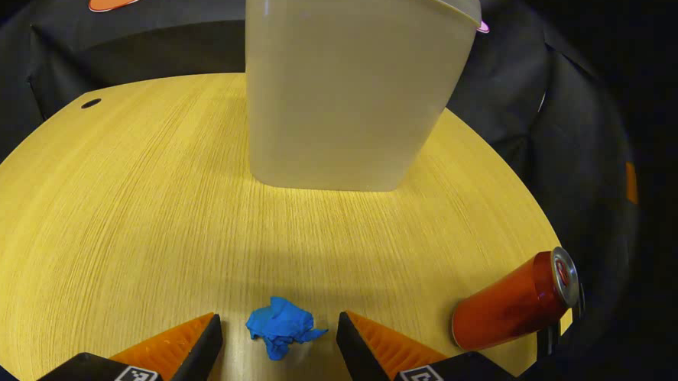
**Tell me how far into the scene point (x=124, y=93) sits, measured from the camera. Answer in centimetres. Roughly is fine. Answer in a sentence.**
From the lens, point (x=124, y=93) is about 32 centimeters away.

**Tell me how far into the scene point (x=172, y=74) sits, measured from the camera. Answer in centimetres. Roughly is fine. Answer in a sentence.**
From the lens, point (x=172, y=74) is about 41 centimeters away.

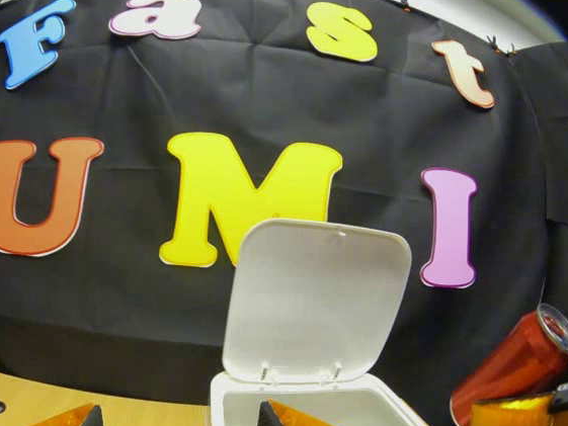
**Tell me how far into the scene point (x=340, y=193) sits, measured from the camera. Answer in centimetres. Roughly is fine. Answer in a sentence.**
From the lens, point (x=340, y=193) is about 68 centimeters away.

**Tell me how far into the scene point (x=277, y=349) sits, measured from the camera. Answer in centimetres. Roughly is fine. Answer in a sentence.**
From the lens, point (x=277, y=349) is about 30 centimeters away.

